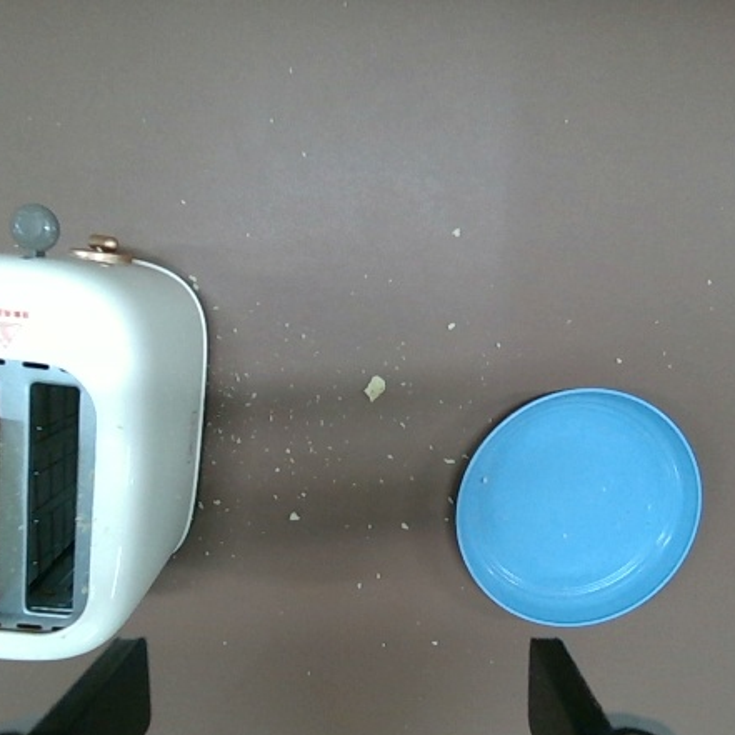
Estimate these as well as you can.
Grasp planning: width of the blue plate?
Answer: 19.9 cm.
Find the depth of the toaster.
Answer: 32.4 cm.
